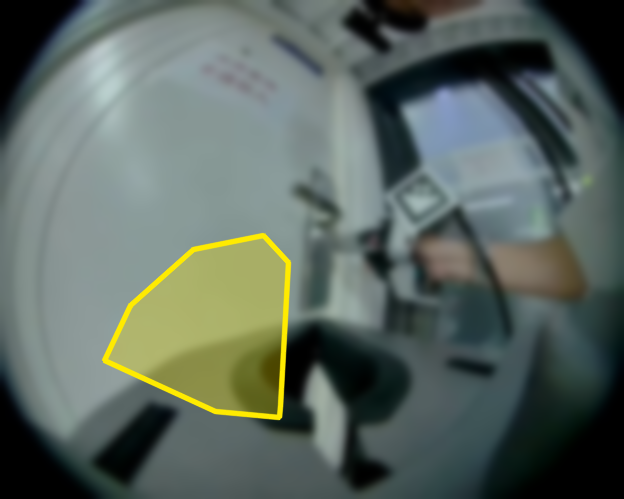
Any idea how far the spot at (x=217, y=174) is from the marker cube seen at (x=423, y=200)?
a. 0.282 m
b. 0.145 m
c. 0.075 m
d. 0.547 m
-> a
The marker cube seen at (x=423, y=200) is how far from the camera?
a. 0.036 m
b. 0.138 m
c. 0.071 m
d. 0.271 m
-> b
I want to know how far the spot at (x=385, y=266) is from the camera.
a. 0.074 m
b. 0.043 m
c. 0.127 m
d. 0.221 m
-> d
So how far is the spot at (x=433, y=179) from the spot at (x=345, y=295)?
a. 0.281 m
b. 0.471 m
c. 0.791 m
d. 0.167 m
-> a
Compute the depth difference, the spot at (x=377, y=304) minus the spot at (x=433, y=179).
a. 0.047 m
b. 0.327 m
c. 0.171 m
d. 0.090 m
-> b
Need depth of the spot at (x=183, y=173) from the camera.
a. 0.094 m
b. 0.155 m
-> b
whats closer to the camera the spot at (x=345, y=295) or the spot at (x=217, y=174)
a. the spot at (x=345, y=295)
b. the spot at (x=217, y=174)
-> b
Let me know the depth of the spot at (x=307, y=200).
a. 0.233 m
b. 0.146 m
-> a
